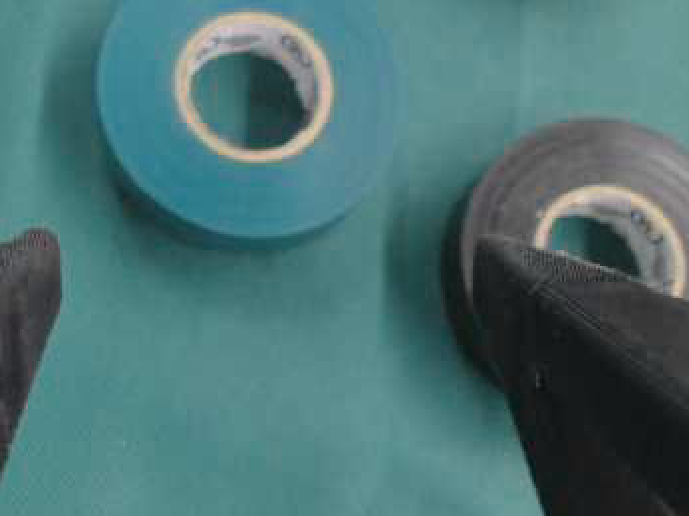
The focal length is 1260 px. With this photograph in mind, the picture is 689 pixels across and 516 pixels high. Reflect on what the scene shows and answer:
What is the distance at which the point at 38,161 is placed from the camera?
0.291m

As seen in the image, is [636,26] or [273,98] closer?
[273,98]

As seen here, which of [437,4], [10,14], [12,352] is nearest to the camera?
[12,352]

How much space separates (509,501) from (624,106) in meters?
0.105

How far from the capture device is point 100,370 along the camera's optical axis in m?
0.284

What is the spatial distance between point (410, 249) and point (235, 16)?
6.9 centimetres

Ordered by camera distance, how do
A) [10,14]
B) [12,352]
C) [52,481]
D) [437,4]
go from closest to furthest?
1. [12,352]
2. [52,481]
3. [10,14]
4. [437,4]

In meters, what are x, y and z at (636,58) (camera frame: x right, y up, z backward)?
(0.075, 0.052, -0.332)

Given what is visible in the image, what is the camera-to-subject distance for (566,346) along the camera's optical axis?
5.24 inches

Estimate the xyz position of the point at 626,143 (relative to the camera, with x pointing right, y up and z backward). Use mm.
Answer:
(66, 27, -305)

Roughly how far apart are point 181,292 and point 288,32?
2.60 inches

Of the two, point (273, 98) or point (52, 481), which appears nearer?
point (52, 481)

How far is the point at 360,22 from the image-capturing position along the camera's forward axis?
0.300 m

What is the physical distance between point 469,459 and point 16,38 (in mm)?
146

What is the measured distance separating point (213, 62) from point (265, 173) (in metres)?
0.039

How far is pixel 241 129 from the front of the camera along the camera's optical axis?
30.5 cm

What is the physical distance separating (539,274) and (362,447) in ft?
0.514

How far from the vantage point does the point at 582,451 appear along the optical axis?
139mm

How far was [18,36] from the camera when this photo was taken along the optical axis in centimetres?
29.7

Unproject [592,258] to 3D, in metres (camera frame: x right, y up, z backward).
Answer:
(0.061, 0.000, -0.317)

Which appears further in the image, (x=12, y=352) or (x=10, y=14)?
(x=10, y=14)

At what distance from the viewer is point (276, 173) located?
0.286 meters

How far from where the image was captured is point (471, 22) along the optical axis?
1.064 feet
